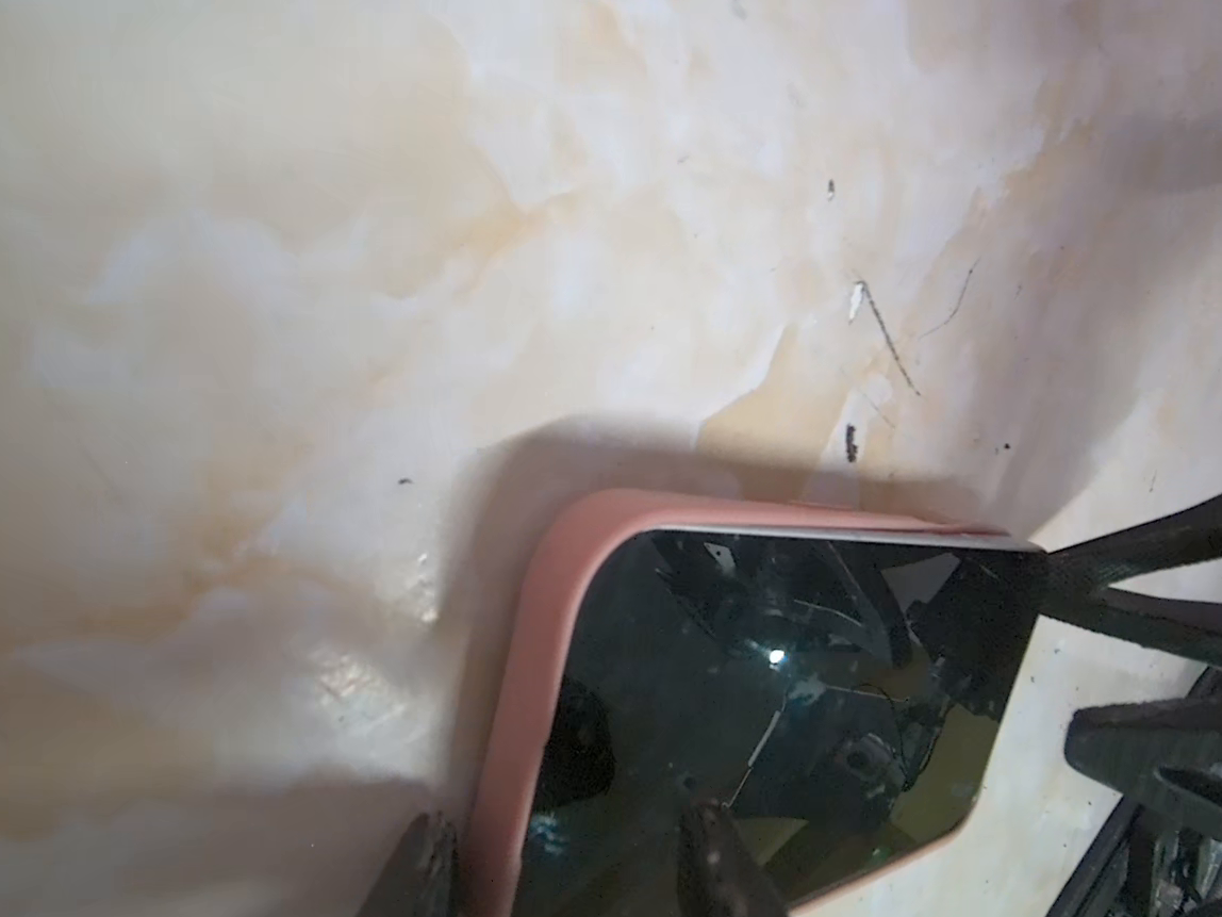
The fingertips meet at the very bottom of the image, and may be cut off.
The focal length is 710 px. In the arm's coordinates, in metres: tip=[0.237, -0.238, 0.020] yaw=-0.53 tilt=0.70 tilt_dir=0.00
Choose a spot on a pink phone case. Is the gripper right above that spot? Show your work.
Pink phone case: at (512, 727)
Going straight down, the gripper lands at: (556, 861)
Gap right in the image ≈ -0.004 m
Gap up in the image ≈ 0.017 m
Image right, in the arm's axes = (cos(yaw), sin(yaw)) = (cos(-0.53), sin(-0.53)) = (0.863, -0.506)
Image up, in the arm's axes = (-sin(yaw), cos(yaw)) = (0.506, 0.863)
Move = gap right × image right + gap up × image up = -0.004 × (0.863, -0.506) + 0.017 × (0.506, 0.863) = (0.005, 0.017) m
Goal = tip + move = (0.237, -0.238) + (0.005, 0.017) = (0.242, -0.221) m
Distance to move = √(0.005² + 0.017²) = 0.018 m
Lined up (within 0.02 m)? 0.018 < 0.02, so yes
